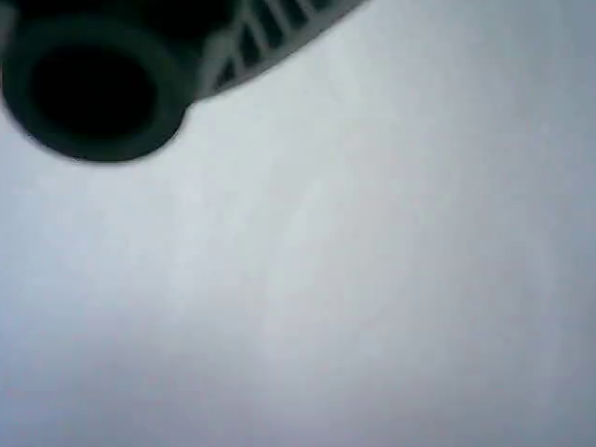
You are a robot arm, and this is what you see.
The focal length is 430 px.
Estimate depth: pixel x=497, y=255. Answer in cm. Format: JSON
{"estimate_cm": 19.9}
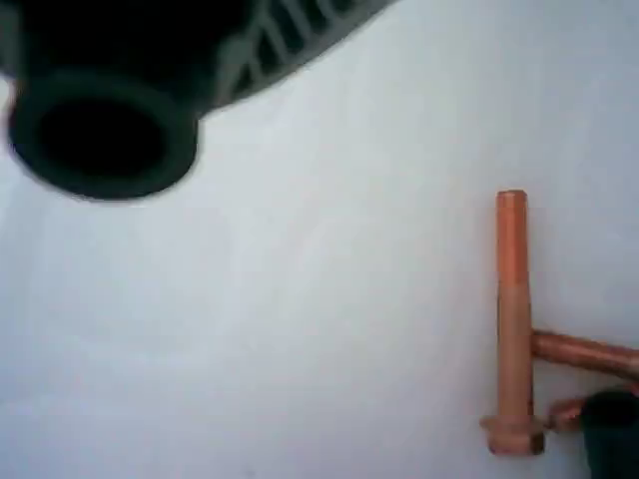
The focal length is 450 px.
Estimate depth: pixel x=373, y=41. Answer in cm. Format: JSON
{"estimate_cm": 29.8}
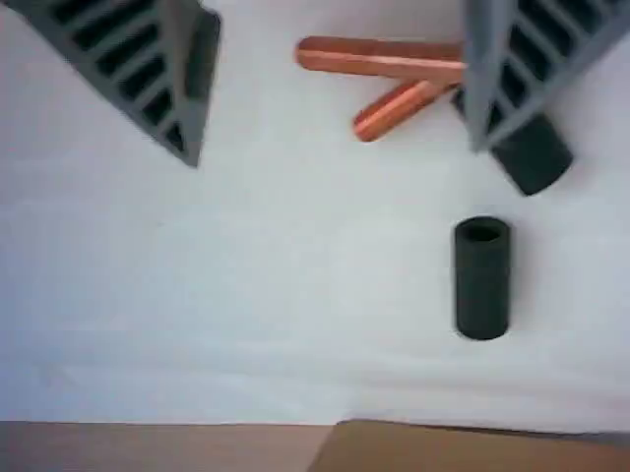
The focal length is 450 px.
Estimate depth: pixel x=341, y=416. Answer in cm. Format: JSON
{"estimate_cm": 25.0}
